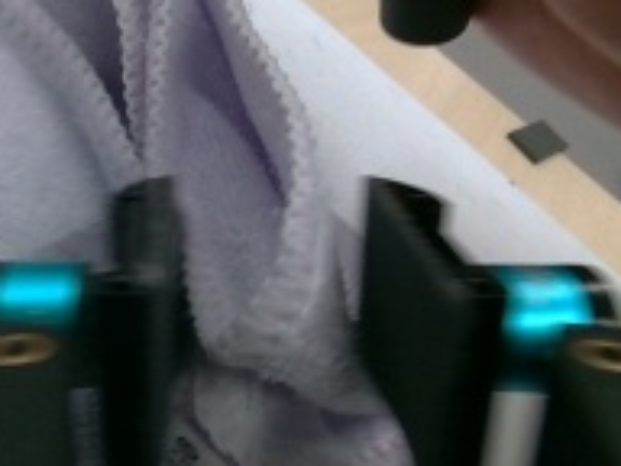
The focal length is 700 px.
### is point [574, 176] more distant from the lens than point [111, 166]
yes

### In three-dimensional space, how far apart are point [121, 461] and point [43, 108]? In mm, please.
71 millimetres

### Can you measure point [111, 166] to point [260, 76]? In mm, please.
32 millimetres

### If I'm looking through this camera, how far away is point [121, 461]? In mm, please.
84 millimetres

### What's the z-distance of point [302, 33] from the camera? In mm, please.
287 millimetres

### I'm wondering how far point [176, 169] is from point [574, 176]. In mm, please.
290 millimetres

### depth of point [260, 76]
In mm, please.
123 millimetres

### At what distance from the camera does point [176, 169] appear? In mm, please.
120 millimetres

